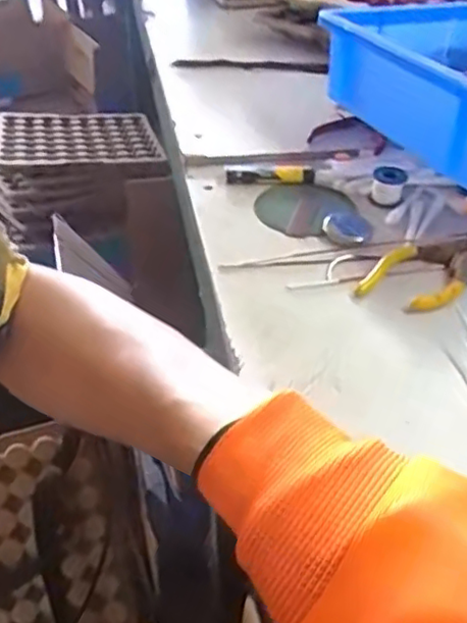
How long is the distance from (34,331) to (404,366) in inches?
8.87

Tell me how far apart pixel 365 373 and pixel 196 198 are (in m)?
0.233

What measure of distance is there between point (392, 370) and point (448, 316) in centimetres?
6.2

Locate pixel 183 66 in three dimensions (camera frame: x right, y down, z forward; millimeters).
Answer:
(-60, -294, 805)

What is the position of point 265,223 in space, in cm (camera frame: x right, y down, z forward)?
(2.6, -7.1, 53.9)

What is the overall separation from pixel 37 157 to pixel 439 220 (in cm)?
83.1

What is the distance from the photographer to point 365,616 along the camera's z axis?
0.190 m

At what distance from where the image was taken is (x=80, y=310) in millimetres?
370

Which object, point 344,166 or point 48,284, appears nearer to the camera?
point 48,284

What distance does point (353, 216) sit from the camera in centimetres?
53.0

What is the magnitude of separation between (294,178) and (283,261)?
0.120 metres

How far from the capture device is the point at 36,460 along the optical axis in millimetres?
854

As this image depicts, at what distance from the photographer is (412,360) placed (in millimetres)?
412

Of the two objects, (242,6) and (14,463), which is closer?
(14,463)

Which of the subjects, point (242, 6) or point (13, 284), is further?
point (242, 6)

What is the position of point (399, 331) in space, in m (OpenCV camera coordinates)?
(0.111, 0.014, 0.433)

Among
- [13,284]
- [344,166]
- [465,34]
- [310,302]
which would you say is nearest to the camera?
[13,284]

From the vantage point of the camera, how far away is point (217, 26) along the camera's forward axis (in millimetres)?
1028

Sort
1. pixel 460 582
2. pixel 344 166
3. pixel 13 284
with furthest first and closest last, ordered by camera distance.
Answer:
pixel 344 166 > pixel 13 284 > pixel 460 582

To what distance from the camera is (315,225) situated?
0.526 meters

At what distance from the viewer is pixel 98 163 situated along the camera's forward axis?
115.7 centimetres

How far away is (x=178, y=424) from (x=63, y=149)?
3.414 ft

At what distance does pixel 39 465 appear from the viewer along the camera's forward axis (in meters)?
0.853
